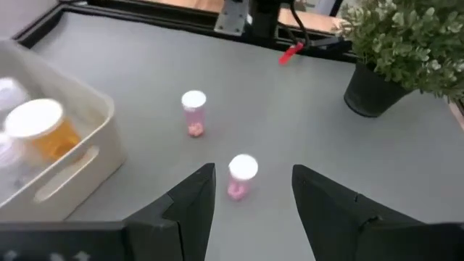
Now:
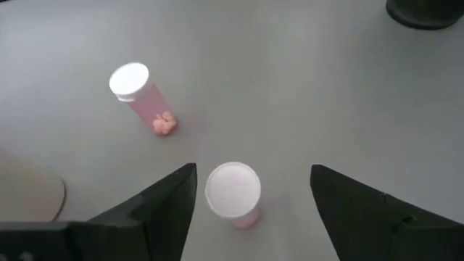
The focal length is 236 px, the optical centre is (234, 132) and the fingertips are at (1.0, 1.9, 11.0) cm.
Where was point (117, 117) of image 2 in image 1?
[167, 119]
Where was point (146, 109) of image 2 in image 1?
[191, 118]
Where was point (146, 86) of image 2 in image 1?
[201, 106]
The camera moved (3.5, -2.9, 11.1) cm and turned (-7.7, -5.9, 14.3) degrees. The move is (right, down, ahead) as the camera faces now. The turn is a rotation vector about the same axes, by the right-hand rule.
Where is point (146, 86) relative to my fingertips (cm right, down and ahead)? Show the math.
Same point in image 1: (201, 106)
Lens distortion: small
Corrected for the turn = (201, 106) rotated by (7.7, 5.9, -14.3) degrees = (215, 80)
Shift in x = 215 − 146 = 69 px
Pixels from centre = 215 − 234 = -19 px
Depth = (focal length × move right − pixels from centre × move ahead) / shift = (236 × 3.5 − (-19) × 11.1) / 69 = (826 − (-210.9)) / 69 = 1036.9 / 69 = 15.0 cm
Right of the camera = (x − centre x) × depth / focal length = (146 − 234) × 15.0 / 236 = -5.6 cm
Down from the camera = (y − centre y) × depth / focal length = (86 − 132) × 15.0 / 236 = -2.9 cm
From the fingertips = (right, down, depth) − fingertips = (-5.6, -2.9, 15.0) − (1.0, 1.9, 11.0) = (-6.6, -4.8, 4.0) cm
Would the fingertips close on that exact spot? no
